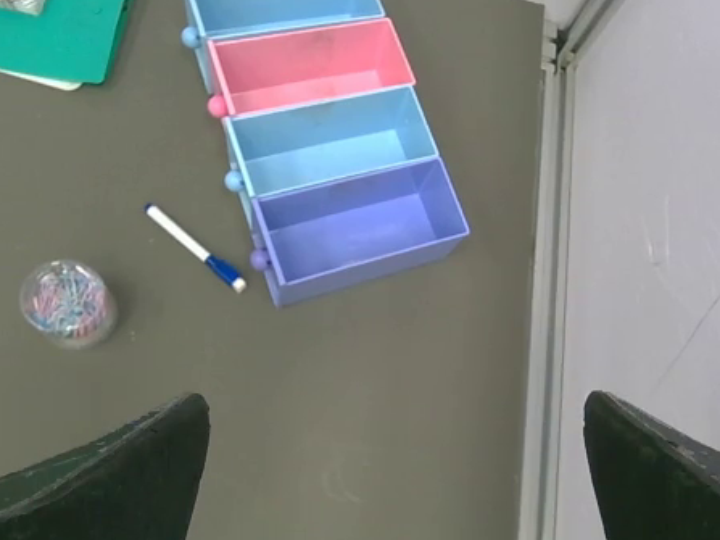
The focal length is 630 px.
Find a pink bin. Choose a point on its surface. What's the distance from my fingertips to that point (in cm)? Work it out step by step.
Where the fingertips would meet: pixel (394, 408), depth ≈ 14.9 cm
Pink bin: pixel (340, 60), depth ≈ 60.7 cm
Ahead = object depth - fingertip depth = 60.7 - 14.9 = 45.8 cm
Right of the fingertips ≈ -6.4 cm
Down from the fingertips ≈ -27.4 cm
Total distance = √(ahead² + right² + down²) = √(45.8² + (-6.4)² + (-27.4)²) = 53.8 cm
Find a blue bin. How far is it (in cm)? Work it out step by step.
Location: (290, 149)
Edges: (230, 160), (427, 125)
Span in pixels = √((427 - 230)² + (160 - 125)²) = 200 px
True span ≈ 17.6 cm
Depth = focal length · true span / span in pixels = 630 · 17.6 / 200 = 55.4 cm
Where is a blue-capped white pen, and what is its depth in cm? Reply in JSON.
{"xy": [219, 265], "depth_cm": 54.3}
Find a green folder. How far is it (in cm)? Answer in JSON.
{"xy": [68, 44], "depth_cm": 56.9}
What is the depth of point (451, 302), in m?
0.60
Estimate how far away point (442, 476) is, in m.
0.55
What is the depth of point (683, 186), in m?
0.49
